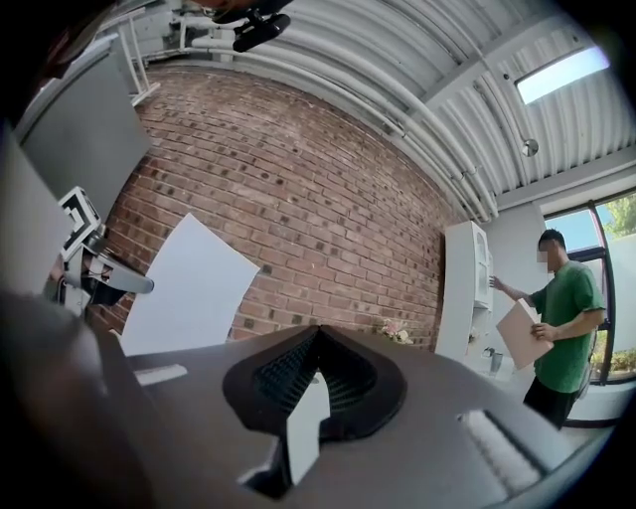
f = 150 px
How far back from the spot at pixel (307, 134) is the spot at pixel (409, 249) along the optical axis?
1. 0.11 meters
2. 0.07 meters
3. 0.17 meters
3
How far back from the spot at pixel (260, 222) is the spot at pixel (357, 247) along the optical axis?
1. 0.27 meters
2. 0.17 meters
2
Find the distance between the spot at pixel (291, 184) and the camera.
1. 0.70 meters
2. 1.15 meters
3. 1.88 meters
1
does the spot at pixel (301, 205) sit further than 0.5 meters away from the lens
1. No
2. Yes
2
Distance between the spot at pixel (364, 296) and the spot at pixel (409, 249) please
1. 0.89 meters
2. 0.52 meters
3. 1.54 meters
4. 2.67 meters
2
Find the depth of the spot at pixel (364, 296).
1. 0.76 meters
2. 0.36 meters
1
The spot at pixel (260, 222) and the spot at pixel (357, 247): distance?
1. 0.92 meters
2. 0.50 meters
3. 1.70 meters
2
